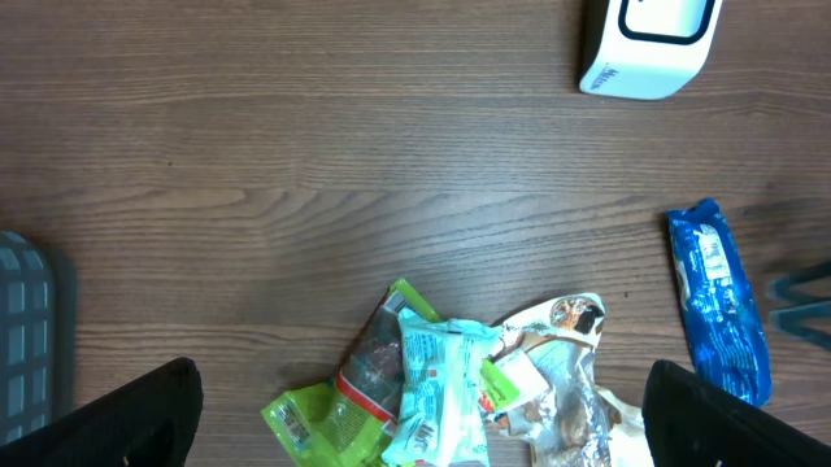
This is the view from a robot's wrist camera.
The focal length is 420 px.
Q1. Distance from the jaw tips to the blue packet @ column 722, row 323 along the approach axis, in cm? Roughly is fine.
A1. 22 centimetres

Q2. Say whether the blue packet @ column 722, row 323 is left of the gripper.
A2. No

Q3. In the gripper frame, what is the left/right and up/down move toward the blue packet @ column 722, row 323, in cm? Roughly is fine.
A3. 26 centimetres to the right, 16 centimetres down

